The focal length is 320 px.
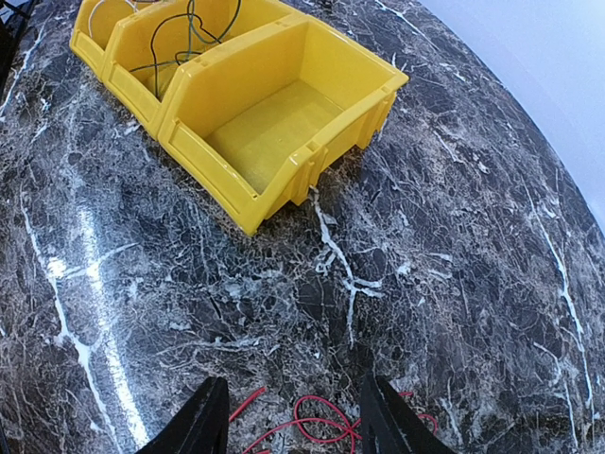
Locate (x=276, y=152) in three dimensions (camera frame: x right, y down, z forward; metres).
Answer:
(-0.015, -0.067, 0.286)

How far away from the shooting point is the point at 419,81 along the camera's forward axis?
358 mm

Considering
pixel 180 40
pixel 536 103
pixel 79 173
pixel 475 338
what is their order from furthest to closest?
pixel 536 103
pixel 180 40
pixel 79 173
pixel 475 338

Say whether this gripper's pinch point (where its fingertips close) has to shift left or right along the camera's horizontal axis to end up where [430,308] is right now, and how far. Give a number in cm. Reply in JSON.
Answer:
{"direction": "right", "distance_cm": 11.2}

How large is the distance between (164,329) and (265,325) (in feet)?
0.248

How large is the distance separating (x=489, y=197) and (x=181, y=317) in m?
0.313

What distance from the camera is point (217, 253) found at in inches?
9.69

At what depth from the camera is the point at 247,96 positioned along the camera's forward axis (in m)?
0.287

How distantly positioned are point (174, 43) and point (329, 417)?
38.6 centimetres

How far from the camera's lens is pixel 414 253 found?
0.263m

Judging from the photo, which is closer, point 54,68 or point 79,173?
point 79,173

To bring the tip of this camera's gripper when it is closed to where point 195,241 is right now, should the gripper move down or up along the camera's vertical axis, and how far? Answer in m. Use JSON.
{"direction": "up", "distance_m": 0.041}

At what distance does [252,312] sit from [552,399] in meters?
0.302

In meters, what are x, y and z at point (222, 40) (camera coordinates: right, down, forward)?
(-0.088, -0.232, 0.349)

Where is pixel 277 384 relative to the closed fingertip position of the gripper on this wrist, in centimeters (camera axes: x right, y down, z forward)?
(-1.2, 5.9, 11.8)

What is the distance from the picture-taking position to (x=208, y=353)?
0.707ft

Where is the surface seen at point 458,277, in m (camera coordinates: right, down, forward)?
(0.144, 0.044, 0.258)

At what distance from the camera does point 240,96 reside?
27.9 centimetres

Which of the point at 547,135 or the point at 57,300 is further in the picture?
the point at 547,135

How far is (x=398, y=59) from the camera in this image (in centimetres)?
37.3

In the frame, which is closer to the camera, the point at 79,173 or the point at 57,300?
the point at 57,300

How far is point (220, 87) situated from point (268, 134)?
6.6 centimetres

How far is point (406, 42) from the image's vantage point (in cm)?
39.6

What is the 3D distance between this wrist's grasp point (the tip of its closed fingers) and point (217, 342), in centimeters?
14.0

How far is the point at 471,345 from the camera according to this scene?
0.234 metres

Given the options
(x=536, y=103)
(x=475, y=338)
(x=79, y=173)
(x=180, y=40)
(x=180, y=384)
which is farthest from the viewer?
(x=536, y=103)

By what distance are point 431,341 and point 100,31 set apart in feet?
1.630
